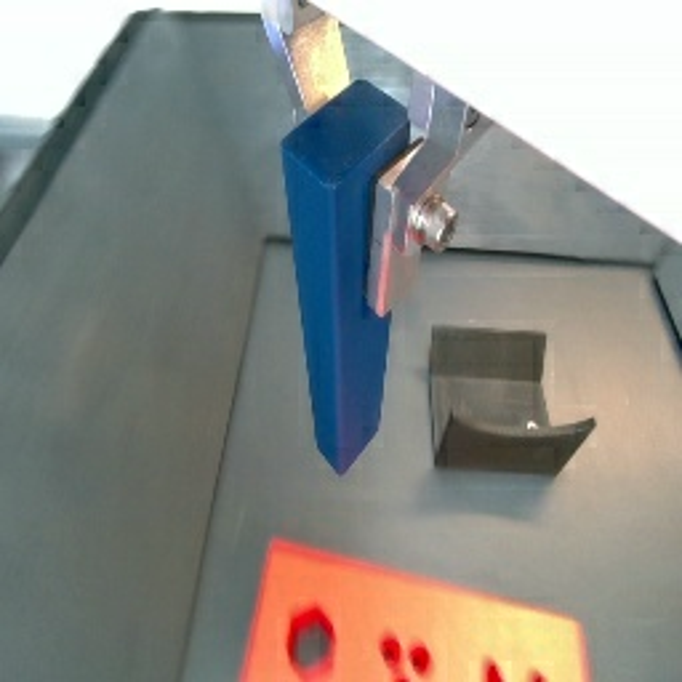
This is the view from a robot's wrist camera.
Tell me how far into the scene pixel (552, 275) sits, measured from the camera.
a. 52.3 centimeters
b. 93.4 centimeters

a

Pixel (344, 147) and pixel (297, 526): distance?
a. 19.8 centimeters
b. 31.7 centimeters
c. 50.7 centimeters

b

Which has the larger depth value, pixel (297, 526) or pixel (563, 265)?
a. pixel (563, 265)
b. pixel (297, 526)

a

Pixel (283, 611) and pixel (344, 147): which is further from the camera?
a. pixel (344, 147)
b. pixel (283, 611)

b

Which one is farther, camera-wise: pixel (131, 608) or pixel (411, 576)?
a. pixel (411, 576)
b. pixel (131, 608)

a

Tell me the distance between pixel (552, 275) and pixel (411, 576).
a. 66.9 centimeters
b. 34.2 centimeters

b

